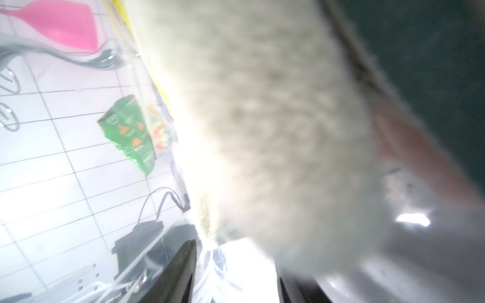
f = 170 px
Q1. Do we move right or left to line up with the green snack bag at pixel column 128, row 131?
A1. left

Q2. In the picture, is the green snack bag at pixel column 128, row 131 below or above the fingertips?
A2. above

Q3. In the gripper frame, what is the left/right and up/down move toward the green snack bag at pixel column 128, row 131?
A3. 8.0 inches left and 0.9 inches down

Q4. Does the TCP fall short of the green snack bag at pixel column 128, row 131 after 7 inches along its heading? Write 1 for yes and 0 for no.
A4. 1

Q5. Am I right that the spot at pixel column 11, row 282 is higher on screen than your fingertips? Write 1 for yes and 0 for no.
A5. 0

